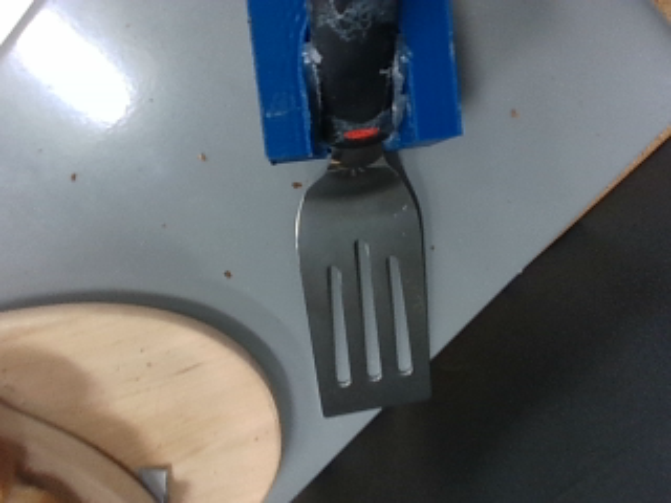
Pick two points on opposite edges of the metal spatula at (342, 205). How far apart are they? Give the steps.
True span: about 3.7 cm
Edge pixels: (302, 208), (415, 201)
Span in the image = sqrt((415 - 302)^2 + (208 - 201)^2) = 113 px
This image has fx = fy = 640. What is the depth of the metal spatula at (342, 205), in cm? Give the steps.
Depth = focal length * true span / span in the image = 640 * 3.7 / 113 = 21.0 cm
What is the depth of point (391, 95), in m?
0.17
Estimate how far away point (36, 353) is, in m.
0.20
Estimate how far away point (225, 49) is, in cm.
19.4
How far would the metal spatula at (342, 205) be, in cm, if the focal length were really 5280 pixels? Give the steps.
Depth = focal length * true span / span in the image = 5280 * 3.7 / 113 = 172.9 cm
